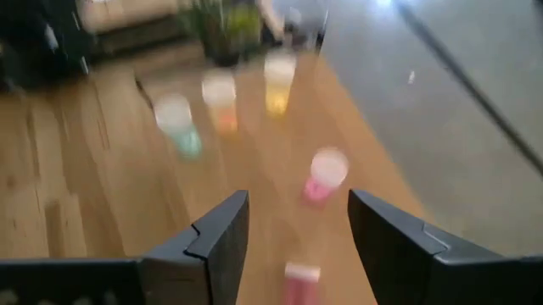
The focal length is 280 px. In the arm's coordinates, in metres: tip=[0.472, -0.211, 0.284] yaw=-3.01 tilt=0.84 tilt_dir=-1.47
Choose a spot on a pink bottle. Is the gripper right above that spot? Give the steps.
Pink bottle: pixel (325, 173)
Spot straight below the gripper: (283, 248)
Error right in the picture ≈ 0.026 m
Error up in the picture ≈ 0.043 m
Picture right, in the arm's axes = (cos(yaw), sin(yaw)) = (cos(-3.01), sin(-3.01)) = (-0.991, -0.131)
Picture up, in the arm's axes = (-sin(yaw), cos(yaw)) = (0.131, -0.991)
Move = error right * picture right + error up * picture up = 0.026 * (-0.991, -0.131) + 0.043 * (0.131, -0.991) = (-0.020, -0.046) m
Goal = tip + move = (0.472, -0.211) + (-0.020, -0.046) = (0.452, -0.257) m
Length of the move = sqrt((-0.020)^2 + (-0.046)^2) = 0.050 m
Lined up (within 0.02 m)? 0.050 >= 0.02, so no
